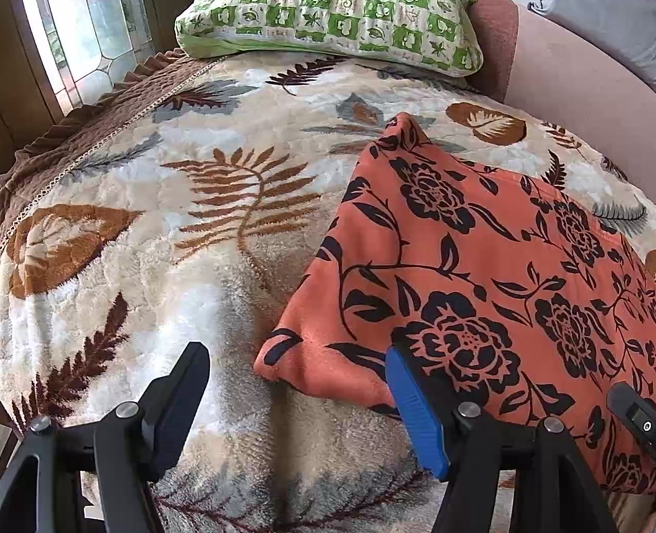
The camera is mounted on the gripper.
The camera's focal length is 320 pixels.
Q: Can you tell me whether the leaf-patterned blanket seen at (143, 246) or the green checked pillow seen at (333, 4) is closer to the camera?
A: The leaf-patterned blanket
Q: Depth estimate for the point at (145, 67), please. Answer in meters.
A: 0.404 meters
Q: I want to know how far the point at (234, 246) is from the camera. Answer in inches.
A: 7.1 inches
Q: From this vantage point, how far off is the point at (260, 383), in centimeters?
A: 15.0 centimeters
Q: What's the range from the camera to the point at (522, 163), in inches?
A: 13.0 inches
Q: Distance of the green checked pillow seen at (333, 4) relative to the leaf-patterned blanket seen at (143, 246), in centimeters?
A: 42.6 centimeters
